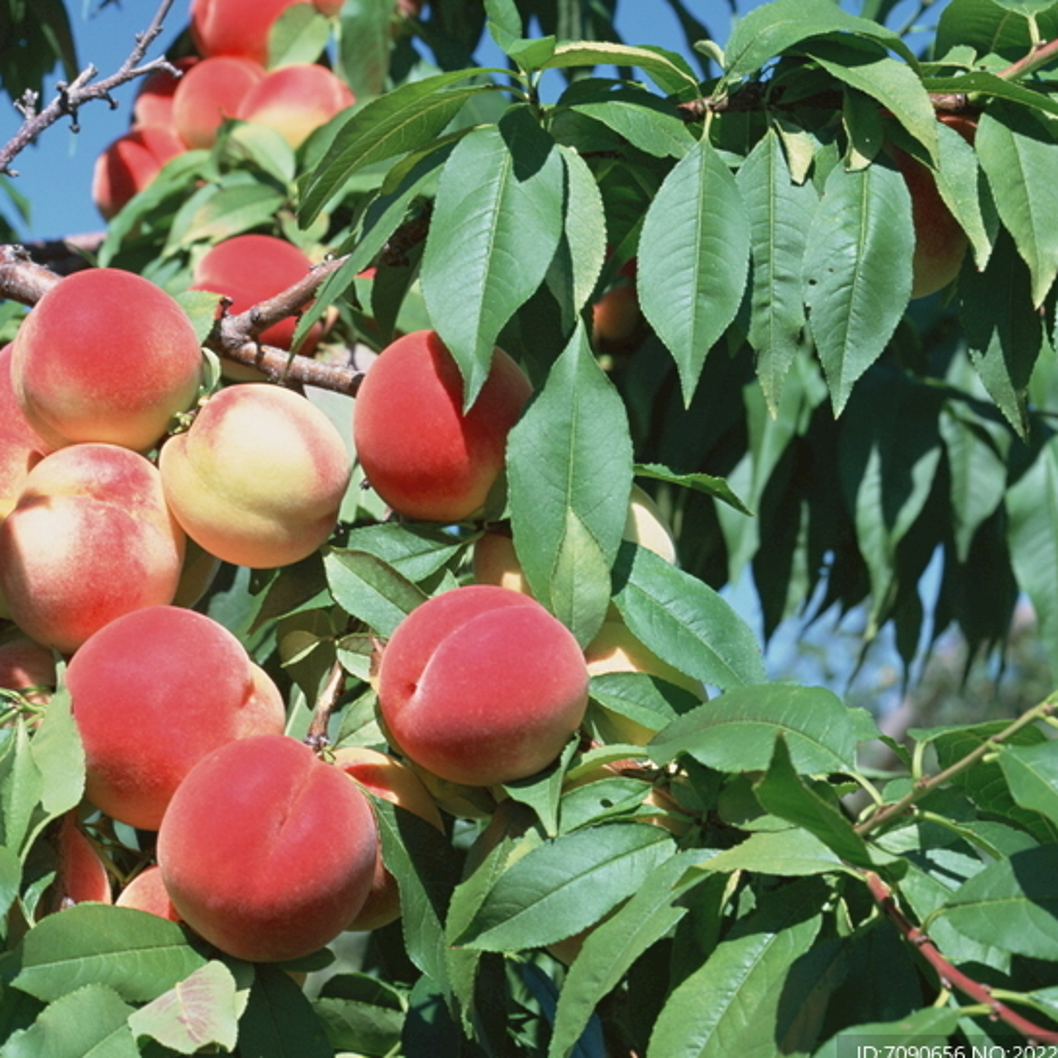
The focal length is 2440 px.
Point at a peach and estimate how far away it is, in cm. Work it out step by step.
Pixel: (268, 849)
Edge pixels: (239, 740), (296, 958)
Span in the image = sqrt((296 - 239)^2 + (958 - 740)^2) = 225 px
Physical span: about 7.4 cm
Depth = focal length * physical span / span in the image = 2440 * 7.4 / 225 = 80.2 cm
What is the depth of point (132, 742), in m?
0.841
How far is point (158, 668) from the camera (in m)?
0.846
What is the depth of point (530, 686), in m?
0.803
